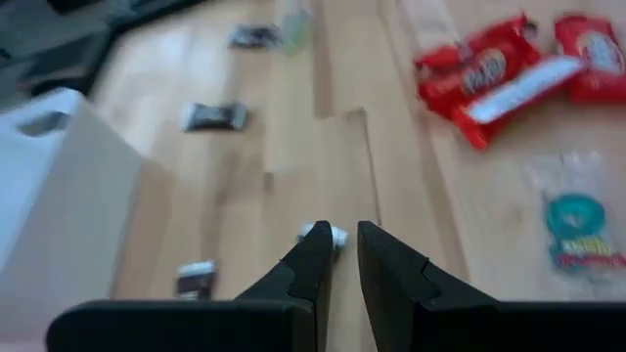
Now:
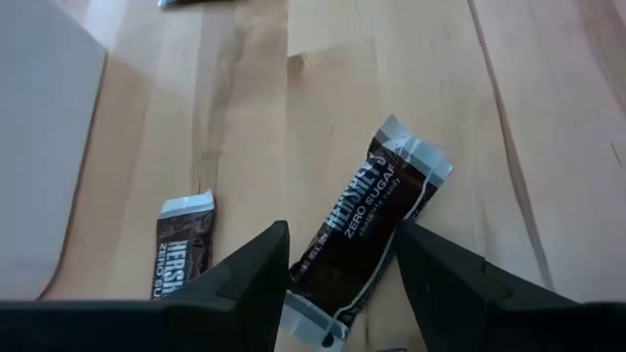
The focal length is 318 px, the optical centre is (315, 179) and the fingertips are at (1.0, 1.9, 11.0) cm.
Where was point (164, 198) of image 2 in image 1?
[180, 264]
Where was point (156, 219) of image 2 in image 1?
[176, 277]
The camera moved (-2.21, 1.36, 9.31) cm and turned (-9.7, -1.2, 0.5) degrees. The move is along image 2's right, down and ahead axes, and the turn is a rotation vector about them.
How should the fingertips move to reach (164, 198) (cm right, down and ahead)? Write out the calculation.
Same point in image 1: (180, 264)
Lens distortion: small
Without the rotation = (180, 264) rotated by (9.7, 1.2, -0.5) degrees = (192, 209)
Parallax in x = 192 - 164 = 28 px
Pixels from centre = 192 - 315 = -123 px
Depth = (focal length * move right - pixels from centre * move ahead) / parallax = (318 * (-2.21) - (-123) * 9.31) / 28 = (-702.78 - (-1145.13)) / 28 = 442.35 / 28 = 15.8 cm
Right of the camera = (x - centre x) * depth / focal length = (164 - 315) * 15.8 / 318 = -7.5 cm
Down from the camera = (y - centre y) * depth / focal length = (198 - 179) * 15.8 / 318 = 0.9 cm
Offset = (right, down, depth) - fingertips = (-7.5, 0.9, 15.8) - (1.0, 1.9, 11.0) = (-8.5, -1.0, 4.8) cm
Between the fingers? no
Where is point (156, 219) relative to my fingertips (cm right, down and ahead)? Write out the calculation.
Same point in image 1: (176, 277)
Lens distortion: small
Without the rotation = (176, 277) rotated by (9.7, 1.2, -0.5) degrees = (189, 221)
Parallax in x = 189 - 156 = 33 px
Pixels from centre = 189 - 315 = -126 px
Depth = (focal length * move right - pixels from centre * move ahead) / parallax = (318 * (-2.21) - (-126) * 9.31) / 33 = (-702.78 - (-1173.06)) / 33 = 470.28 / 33 = 14.3 cm
Right of the camera = (x - centre x) * depth / focal length = (156 - 315) * 14.3 / 318 = -7.2 cm
Down from the camera = (y - centre y) * depth / focal length = (219 - 179) * 14.3 / 318 = 1.8 cm
Offset = (right, down, depth) - fingertips = (-7.2, 1.8, 14.3) - (1.0, 1.9, 11.0) = (-8.2, -0.1, 3.3) cm
Between the fingers? no
